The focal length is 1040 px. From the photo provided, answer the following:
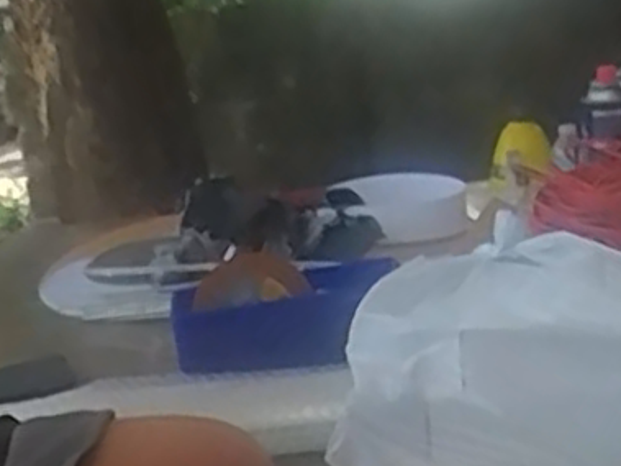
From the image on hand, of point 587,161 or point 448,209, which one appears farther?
point 448,209

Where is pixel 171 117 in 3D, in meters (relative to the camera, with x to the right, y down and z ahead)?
(-0.287, -0.238, 2.190)

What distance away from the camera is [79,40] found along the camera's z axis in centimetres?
212.5

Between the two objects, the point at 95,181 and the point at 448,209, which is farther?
the point at 95,181

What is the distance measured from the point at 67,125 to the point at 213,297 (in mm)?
1394

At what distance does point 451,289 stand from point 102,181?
61.76 inches

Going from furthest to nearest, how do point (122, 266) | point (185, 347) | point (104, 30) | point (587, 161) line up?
point (104, 30), point (122, 266), point (587, 161), point (185, 347)

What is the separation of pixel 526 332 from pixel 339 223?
59.6 cm

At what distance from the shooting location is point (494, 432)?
65.3cm

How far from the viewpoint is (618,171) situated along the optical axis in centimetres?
111.8

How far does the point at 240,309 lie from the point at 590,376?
1.111 feet

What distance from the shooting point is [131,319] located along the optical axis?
3.797ft

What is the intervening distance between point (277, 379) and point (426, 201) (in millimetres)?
567

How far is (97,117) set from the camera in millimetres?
2159

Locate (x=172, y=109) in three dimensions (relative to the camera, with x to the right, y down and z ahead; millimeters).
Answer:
(-284, -255, 2195)

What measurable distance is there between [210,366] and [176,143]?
4.555 ft

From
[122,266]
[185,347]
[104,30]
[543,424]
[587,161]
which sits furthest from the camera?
[104,30]

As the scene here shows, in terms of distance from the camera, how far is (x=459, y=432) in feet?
2.16

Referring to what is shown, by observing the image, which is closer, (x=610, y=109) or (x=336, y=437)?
(x=336, y=437)

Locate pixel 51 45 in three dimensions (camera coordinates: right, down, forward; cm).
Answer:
(-51.4, -37.3, 213.3)

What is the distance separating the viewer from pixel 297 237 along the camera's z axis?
129.3 cm

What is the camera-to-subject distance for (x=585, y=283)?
0.66 meters

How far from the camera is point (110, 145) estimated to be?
2.16m
